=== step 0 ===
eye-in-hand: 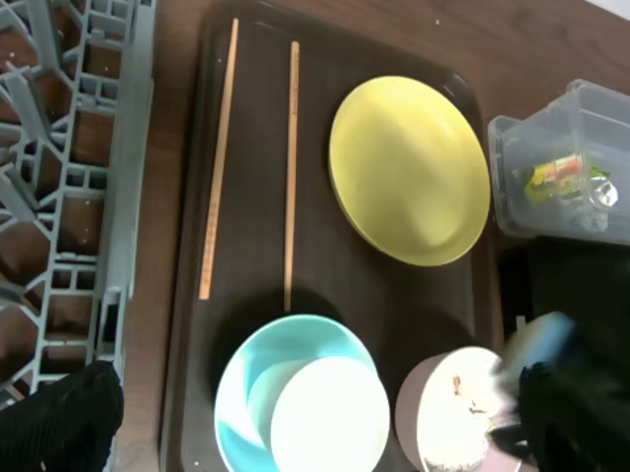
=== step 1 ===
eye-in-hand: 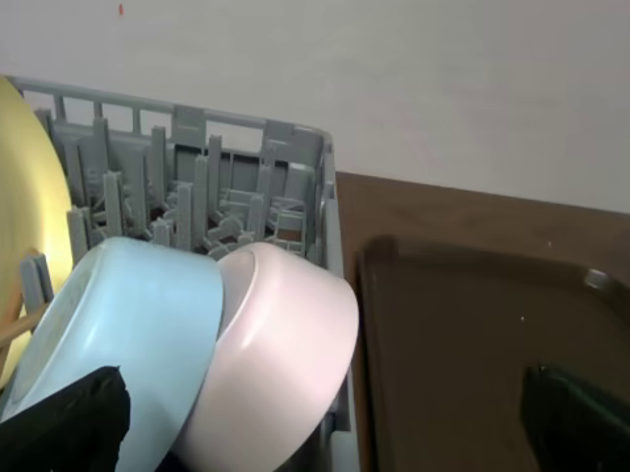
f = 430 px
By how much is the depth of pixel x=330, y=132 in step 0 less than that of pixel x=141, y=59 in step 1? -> 0.160 m
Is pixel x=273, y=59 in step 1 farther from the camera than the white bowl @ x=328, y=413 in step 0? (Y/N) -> Y
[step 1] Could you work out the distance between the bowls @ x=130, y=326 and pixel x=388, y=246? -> 0.341 m
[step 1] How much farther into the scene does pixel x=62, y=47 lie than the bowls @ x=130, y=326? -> 0.372 m
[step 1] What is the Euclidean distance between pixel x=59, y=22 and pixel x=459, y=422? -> 0.605 m
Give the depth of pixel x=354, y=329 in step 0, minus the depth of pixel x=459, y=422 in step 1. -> 0.076 m
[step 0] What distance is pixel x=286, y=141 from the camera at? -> 0.372 m
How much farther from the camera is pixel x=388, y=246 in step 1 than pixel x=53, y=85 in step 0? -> 0.160 m
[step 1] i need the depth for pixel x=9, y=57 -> 0.531 m
